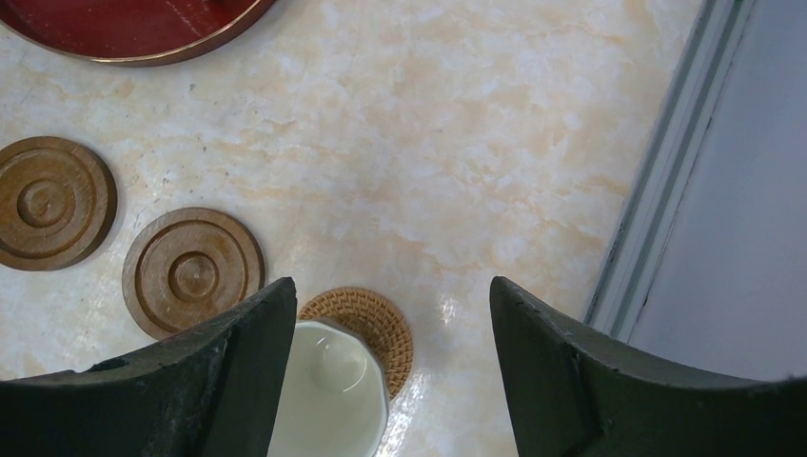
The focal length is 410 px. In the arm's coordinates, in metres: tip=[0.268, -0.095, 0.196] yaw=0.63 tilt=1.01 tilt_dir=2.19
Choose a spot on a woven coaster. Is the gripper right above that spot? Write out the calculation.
Woven coaster: at (363, 311)
Going straight down, the gripper lands at: (391, 289)
Error right in the image ≈ -0.022 m
Error up in the image ≈ -0.017 m
Image right, in the arm's axes = (cos(yaw), sin(yaw)) = (cos(0.63), sin(0.63)) = (0.808, 0.589)
Image up, in the arm's axes = (-sin(yaw), cos(yaw)) = (-0.589, 0.808)
Move = error right × image right + error up × image up = -0.022 × (0.808, 0.589) + (-0.017) × (-0.589, 0.808) = (-0.008, -0.027) m
Target = tip + move = (0.268, -0.095) + (-0.008, -0.027) = (0.260, -0.122) m
Distance to move = √((-0.008)² + (-0.027)²) = 0.028 m
Lined up (within 0.02 m)? 0.028 ≥ 0.02, so no
